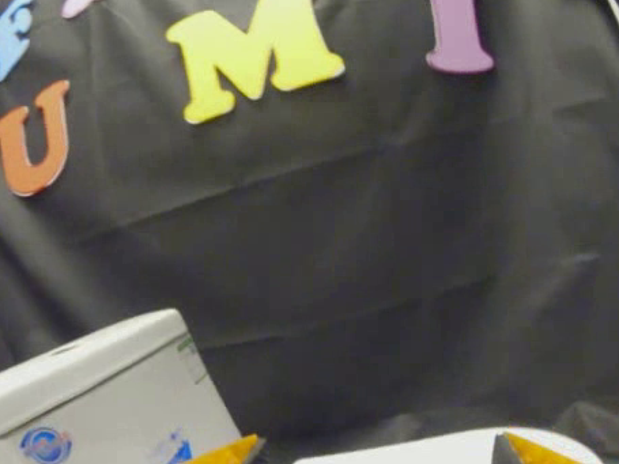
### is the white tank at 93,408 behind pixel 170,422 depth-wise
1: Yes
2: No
2

